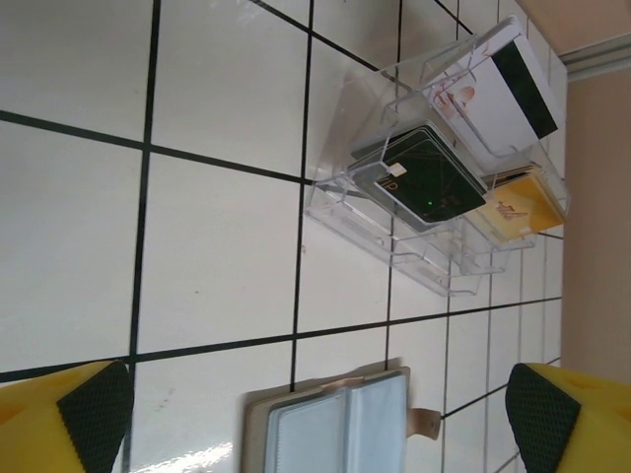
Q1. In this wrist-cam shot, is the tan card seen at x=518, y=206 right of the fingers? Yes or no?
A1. Yes.

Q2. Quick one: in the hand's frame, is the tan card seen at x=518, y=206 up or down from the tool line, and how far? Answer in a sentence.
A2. Move the gripper 3.8 centimeters down.

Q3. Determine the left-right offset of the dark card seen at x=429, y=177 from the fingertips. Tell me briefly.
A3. Close to 7.1 centimeters right.

